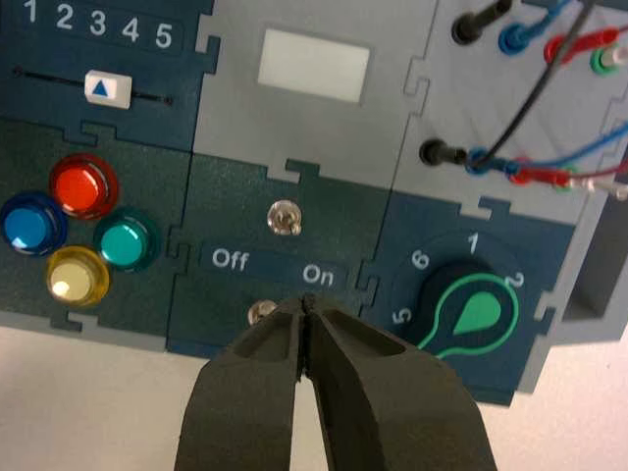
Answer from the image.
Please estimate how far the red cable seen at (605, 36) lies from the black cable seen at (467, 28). Estimated: 5.3 cm.
